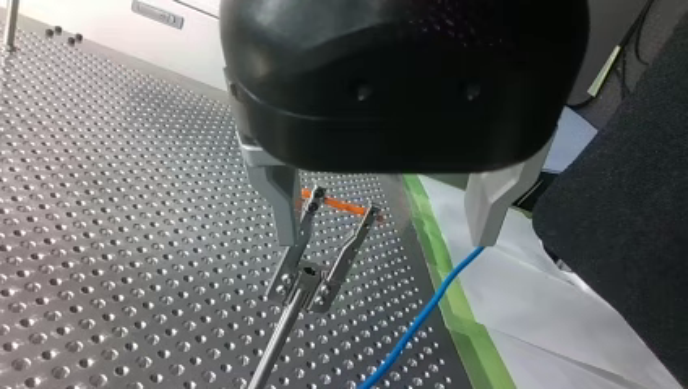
Operator: Need the camera-distance difference: the spot at pixel (507, 307) minus the spot at pixel (52, 289). A rough figure will do.
Robot: 25 centimeters.
Operator: Does the camera see the spot at pixel (2, 109) from a shorter distance than the orange-tipped clip at pixel (349, 248)?
Robot: No.
Operator: How much more remote from the camera is the spot at pixel (154, 127) than the spot at pixel (344, 337)? A rough figure will do.
Robot: 20 centimeters.
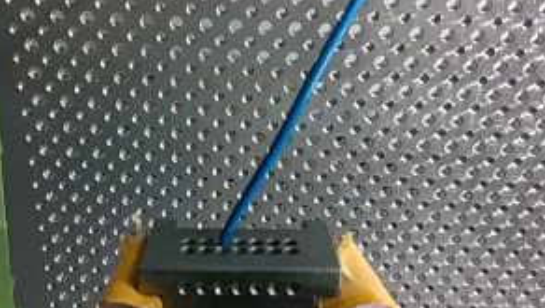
Operator: Does the camera see the spot at pixel (73, 14) from a shorter distance than the perforated metal table at pixel (488, 170)?
Robot: Yes.
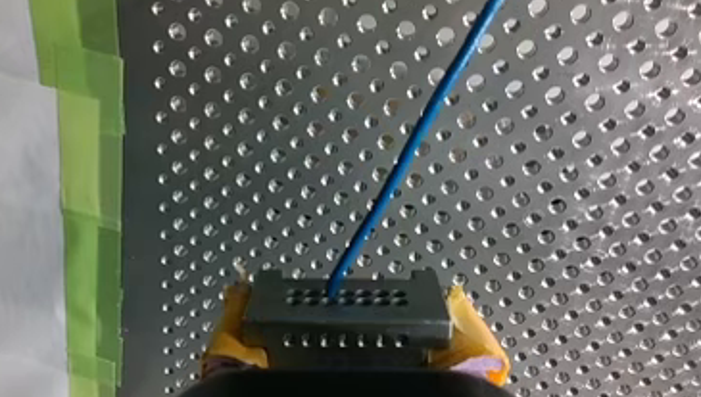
Operator: Does the camera see the spot at pixel (47, 250) from a shorter distance than the perforated table at pixel (602, 267)?
Robot: No.
